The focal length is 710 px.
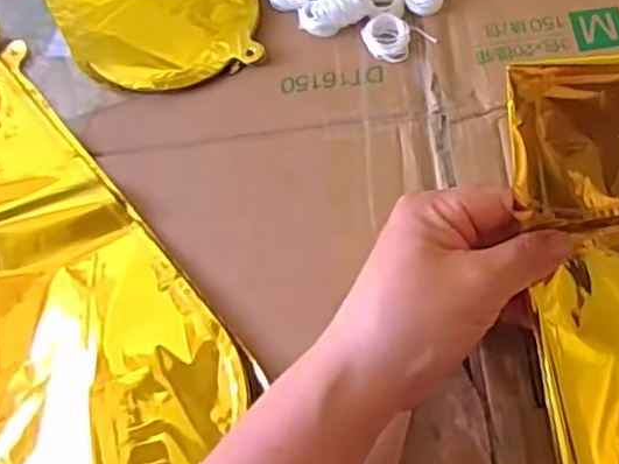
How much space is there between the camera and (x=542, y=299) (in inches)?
12.67

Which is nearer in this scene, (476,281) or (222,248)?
(476,281)

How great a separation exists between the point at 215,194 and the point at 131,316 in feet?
0.25

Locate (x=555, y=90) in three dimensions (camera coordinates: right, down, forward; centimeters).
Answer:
(8.3, -4.7, 22.7)

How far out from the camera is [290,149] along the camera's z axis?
42.8 centimetres

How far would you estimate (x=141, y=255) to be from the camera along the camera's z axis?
41.8 centimetres

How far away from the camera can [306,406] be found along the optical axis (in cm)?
29.1

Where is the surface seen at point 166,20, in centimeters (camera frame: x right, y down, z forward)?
(-9.4, -14.2, 48.4)

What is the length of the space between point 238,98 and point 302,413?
0.748 ft

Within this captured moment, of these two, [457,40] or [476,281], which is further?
[457,40]

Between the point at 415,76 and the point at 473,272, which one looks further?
the point at 415,76

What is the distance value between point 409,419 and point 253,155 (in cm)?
17.5

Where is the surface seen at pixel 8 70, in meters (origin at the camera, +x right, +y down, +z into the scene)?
(-0.192, -0.108, 0.502)

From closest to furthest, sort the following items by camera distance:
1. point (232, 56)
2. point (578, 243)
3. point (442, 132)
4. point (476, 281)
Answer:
point (476, 281)
point (578, 243)
point (442, 132)
point (232, 56)

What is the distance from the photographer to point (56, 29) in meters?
0.51

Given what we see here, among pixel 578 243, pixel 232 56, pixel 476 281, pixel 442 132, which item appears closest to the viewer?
pixel 476 281

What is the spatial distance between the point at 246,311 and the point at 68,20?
25.6 cm

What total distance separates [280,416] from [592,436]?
0.446 feet

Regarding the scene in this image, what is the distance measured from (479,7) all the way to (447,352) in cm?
24.9

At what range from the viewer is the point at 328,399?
288mm

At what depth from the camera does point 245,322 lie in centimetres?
38.7

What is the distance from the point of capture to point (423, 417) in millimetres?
355

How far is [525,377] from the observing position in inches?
13.61
